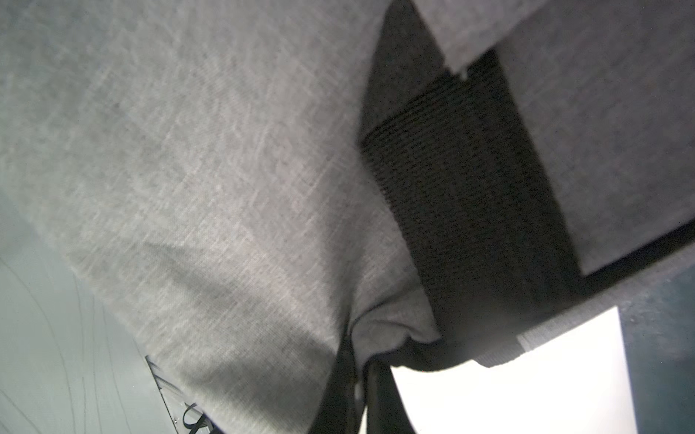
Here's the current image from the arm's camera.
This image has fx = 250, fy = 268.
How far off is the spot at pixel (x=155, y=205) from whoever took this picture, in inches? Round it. Approximately 3 in.
